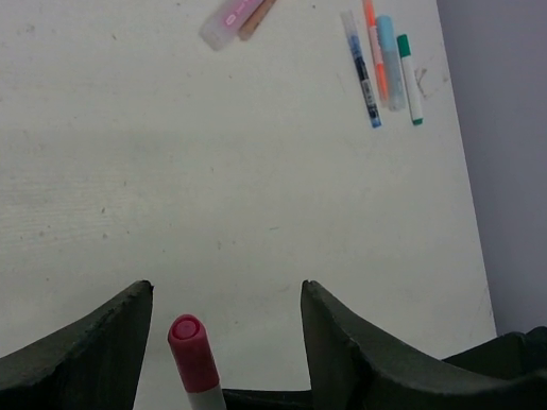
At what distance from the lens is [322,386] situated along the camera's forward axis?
0.112m

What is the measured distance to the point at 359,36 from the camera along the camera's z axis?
518 millimetres

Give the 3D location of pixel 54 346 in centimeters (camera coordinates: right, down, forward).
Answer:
(-4.7, 3.1, 8.5)

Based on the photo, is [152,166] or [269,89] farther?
[269,89]

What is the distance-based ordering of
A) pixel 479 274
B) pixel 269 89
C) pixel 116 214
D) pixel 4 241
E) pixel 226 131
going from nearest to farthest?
pixel 4 241, pixel 116 214, pixel 226 131, pixel 269 89, pixel 479 274

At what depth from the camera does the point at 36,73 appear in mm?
280

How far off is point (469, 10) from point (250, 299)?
600 millimetres

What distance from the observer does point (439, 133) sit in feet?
1.988

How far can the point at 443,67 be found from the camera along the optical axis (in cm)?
64.1

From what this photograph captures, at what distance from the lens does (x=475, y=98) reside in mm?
679

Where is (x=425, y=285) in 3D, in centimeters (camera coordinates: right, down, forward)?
(19.4, 10.3, 53.5)

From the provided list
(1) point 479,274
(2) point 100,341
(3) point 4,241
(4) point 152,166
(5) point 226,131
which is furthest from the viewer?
(1) point 479,274

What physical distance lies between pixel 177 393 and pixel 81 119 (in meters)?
0.218

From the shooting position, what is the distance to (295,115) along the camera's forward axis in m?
0.431

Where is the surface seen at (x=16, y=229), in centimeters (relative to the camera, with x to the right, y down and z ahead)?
(-16.6, 1.6, 25.8)

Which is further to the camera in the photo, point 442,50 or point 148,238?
point 442,50

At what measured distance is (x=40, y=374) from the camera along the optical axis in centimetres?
7.1

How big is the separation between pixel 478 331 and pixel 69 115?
1.952 ft

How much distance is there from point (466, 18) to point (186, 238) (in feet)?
1.992

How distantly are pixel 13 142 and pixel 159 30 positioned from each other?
153 millimetres

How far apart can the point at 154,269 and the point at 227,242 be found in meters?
0.071

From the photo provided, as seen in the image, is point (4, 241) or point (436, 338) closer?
point (4, 241)

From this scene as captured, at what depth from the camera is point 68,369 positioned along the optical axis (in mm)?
75
